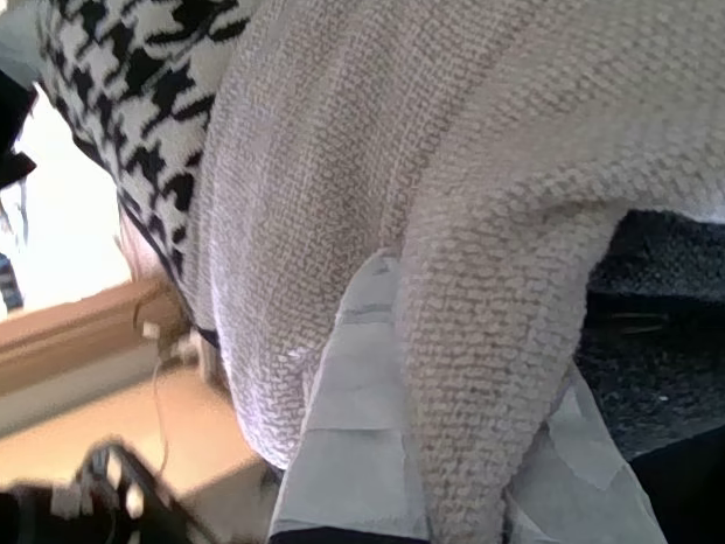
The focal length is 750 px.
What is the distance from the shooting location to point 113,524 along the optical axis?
2.053ft

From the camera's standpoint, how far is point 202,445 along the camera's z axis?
5.547 ft

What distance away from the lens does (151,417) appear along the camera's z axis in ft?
5.67

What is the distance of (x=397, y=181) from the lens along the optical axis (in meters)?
0.13
